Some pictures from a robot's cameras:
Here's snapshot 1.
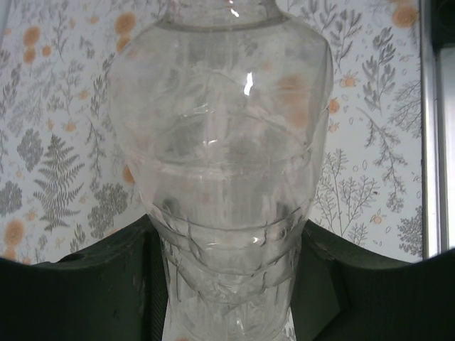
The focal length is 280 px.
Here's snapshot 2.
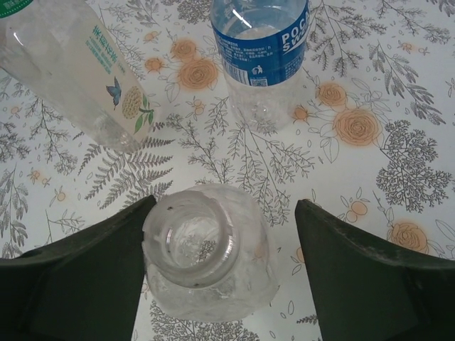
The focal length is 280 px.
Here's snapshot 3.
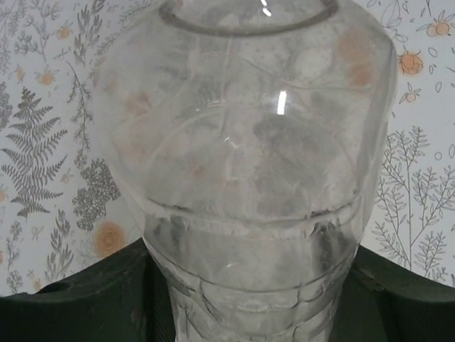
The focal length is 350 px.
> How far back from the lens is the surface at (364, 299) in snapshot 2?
Approximately 75 mm.
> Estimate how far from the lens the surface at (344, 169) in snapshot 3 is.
Roughly 329 mm from the viewpoint.
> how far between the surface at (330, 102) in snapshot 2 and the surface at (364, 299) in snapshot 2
Around 232 mm, point to point.
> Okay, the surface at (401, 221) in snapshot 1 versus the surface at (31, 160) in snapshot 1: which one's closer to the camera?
The surface at (401, 221) in snapshot 1 is in front.
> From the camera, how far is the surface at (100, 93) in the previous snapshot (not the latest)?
Somewhere near 205 mm.
